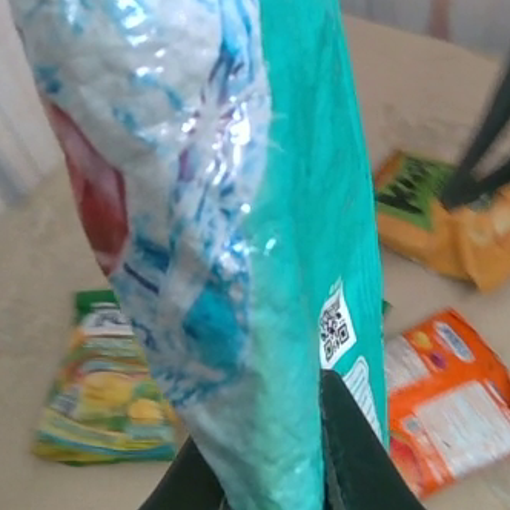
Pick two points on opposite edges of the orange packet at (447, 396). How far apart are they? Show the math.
True size ~ 12.2 cm
Endpoints: (410, 330), (487, 465)
Size in pixels = sqrt((487 - 410)**2 + (465 - 330)**2) = 155 px
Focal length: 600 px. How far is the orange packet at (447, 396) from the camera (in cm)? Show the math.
Distance = focal length * true size / size in pixels = 600 * 12.2 / 155 = 47.2 cm
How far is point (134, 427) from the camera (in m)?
0.49
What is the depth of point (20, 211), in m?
0.71
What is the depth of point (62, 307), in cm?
61.2
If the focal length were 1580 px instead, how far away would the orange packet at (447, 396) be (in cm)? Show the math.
Distance = focal length * true size / size in pixels = 1580 * 12.2 / 155 = 124.4 cm
